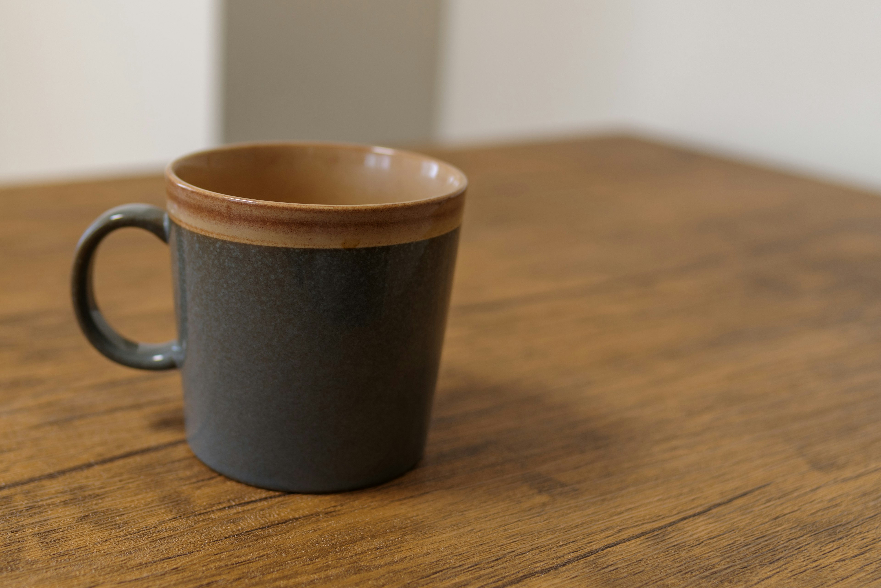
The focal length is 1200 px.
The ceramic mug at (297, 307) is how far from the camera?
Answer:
About 33.6cm.
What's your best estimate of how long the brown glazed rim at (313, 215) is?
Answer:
I'd guess 8.1cm.
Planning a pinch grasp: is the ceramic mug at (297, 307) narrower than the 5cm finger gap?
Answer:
No
